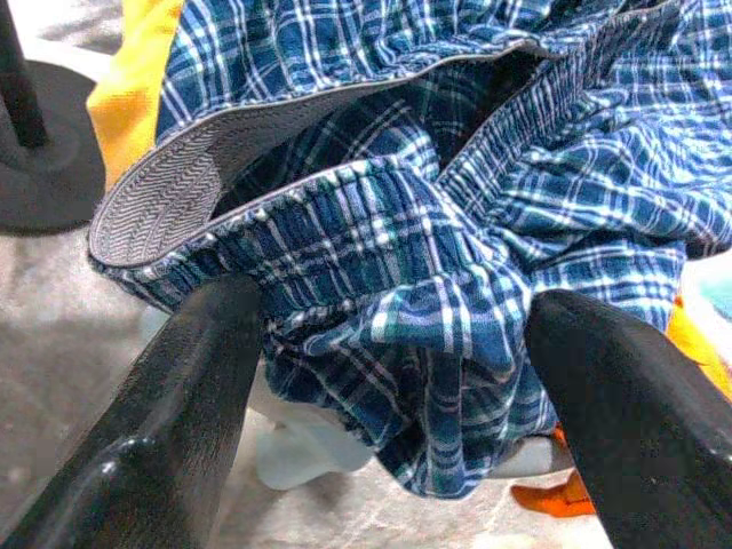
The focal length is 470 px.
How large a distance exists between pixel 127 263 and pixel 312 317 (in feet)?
0.14

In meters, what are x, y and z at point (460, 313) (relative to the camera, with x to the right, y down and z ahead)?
(0.018, 0.007, 0.091)

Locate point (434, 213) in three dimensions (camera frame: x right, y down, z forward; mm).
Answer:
(13, -13, 94)

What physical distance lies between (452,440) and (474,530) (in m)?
0.81

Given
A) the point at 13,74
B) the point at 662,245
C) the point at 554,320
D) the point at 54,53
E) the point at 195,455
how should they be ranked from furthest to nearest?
1. the point at 54,53
2. the point at 13,74
3. the point at 662,245
4. the point at 554,320
5. the point at 195,455

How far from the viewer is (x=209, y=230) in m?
0.10

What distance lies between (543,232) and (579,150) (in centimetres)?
4.1

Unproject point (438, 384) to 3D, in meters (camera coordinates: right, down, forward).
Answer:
(0.015, 0.023, 0.100)

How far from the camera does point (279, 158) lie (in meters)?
0.16

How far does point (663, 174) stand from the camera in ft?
0.75

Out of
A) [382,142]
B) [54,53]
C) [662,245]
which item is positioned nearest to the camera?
[382,142]

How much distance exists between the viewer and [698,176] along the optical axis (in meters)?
0.26

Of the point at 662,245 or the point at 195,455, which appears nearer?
the point at 195,455

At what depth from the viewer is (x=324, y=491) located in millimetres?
717

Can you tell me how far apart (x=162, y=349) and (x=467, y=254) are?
2.33 inches

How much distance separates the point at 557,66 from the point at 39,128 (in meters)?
0.77

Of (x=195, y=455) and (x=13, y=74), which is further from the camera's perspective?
(x=13, y=74)

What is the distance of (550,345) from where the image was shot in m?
0.09

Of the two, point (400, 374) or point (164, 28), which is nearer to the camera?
point (400, 374)

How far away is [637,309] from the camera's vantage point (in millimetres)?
182

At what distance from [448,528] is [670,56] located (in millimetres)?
744

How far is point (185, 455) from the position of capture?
63 millimetres

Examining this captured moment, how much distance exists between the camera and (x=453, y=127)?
17.8 centimetres
